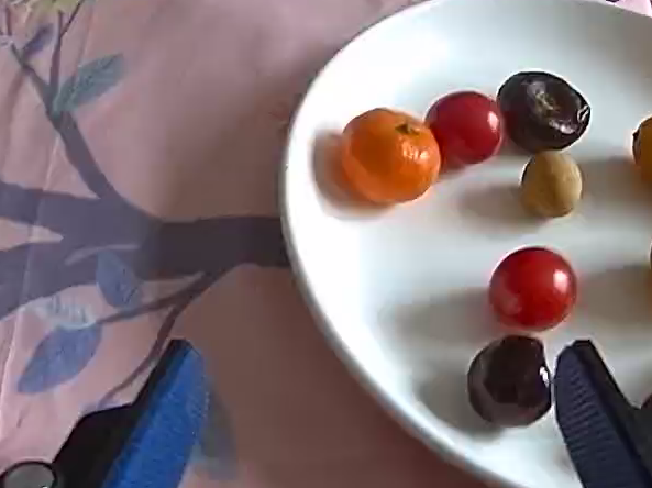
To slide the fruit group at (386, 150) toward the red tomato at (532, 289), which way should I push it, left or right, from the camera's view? Right
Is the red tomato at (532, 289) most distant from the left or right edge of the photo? Left
